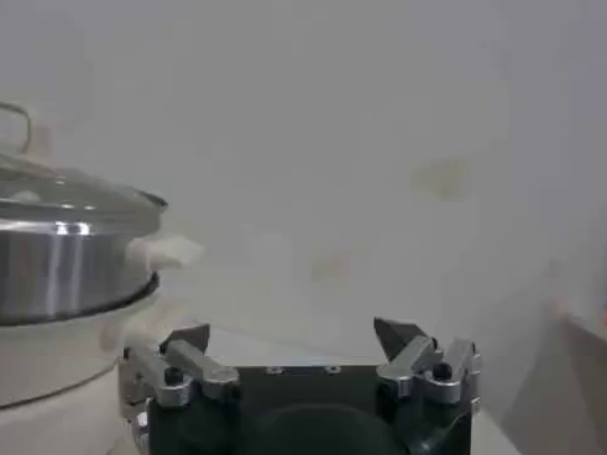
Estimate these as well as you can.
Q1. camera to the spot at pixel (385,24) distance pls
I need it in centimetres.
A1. Maybe 63.2cm.

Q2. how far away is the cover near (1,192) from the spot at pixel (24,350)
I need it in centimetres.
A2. Somewhere around 9.7cm.

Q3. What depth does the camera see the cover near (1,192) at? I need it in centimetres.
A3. The camera is 22.1cm from the cover near (1,192).

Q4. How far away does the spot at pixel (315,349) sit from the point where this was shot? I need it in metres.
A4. It's about 0.670m away.

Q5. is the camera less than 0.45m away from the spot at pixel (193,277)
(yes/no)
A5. No.

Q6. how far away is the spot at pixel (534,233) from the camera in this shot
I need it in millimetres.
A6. The spot at pixel (534,233) sits about 668mm away.

